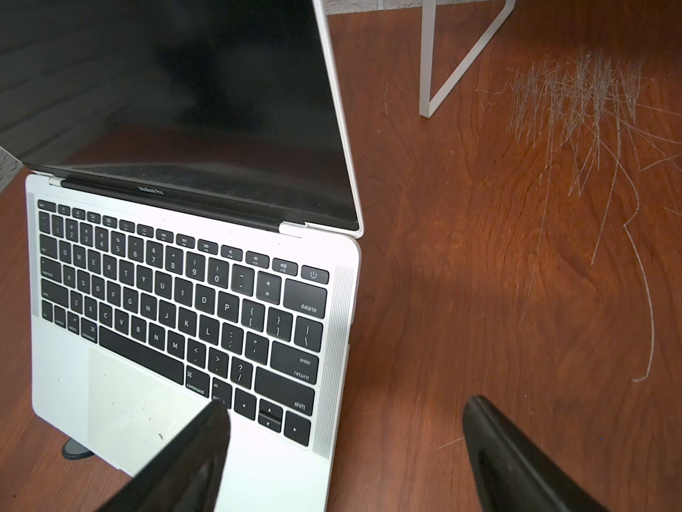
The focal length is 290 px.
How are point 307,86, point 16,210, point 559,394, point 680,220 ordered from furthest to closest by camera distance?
point 16,210, point 680,220, point 559,394, point 307,86

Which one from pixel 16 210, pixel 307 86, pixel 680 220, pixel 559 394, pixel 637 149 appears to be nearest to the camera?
pixel 307 86

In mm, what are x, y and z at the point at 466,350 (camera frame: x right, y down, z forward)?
(99, 70, 225)

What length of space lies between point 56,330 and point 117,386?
0.085m

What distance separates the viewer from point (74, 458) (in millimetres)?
272

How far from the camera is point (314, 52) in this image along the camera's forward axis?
0.097 m

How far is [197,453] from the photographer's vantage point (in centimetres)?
7.8

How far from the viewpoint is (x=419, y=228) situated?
278 millimetres

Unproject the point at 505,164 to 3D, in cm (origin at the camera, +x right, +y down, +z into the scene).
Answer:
(16.6, -8.6, 28.2)

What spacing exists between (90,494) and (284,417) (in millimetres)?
214

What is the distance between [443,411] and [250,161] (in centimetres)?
20.7

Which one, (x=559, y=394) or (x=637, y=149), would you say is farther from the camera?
(x=637, y=149)

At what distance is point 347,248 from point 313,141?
0.197ft

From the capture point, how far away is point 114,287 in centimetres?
22.9

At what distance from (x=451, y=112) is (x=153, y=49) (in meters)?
0.303

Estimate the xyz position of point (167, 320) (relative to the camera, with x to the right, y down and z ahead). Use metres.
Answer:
(-0.125, 0.043, 0.212)

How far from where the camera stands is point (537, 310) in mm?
223

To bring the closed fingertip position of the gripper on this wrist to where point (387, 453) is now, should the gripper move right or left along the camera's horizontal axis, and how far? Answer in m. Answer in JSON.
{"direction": "right", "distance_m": 0.031}

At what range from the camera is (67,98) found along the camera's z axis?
161 mm

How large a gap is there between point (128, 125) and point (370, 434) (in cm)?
24.6

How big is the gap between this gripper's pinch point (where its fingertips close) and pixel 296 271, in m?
0.093

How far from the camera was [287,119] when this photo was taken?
122 mm

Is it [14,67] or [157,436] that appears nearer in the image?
[14,67]

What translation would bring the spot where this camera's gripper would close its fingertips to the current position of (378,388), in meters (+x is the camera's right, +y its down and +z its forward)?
(0.026, 0.049, 0.134)

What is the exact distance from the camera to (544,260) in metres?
0.237

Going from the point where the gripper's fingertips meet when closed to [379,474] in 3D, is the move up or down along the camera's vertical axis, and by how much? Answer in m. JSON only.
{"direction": "down", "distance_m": 0.097}

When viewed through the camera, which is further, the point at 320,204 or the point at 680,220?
the point at 680,220
